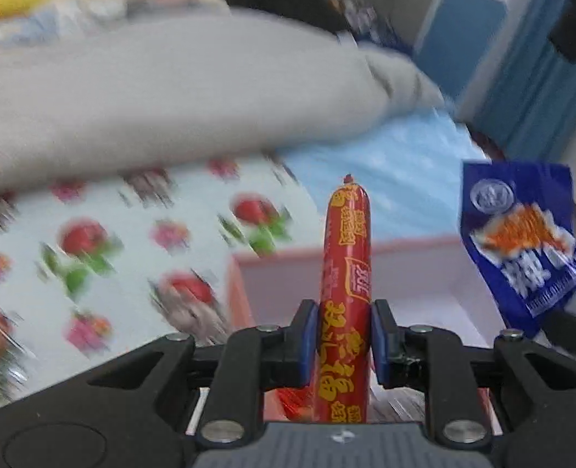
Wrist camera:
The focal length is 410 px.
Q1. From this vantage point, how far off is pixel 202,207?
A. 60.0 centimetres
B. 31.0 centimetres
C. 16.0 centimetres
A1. A

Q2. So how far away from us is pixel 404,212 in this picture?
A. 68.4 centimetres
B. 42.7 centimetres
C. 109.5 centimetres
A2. A

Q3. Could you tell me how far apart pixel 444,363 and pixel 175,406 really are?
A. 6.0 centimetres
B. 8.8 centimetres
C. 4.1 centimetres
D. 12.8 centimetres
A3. A

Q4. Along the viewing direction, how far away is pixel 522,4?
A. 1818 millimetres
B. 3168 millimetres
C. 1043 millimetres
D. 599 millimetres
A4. A

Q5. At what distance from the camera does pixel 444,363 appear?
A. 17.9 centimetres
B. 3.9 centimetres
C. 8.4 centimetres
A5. C

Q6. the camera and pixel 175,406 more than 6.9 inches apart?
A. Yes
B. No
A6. B

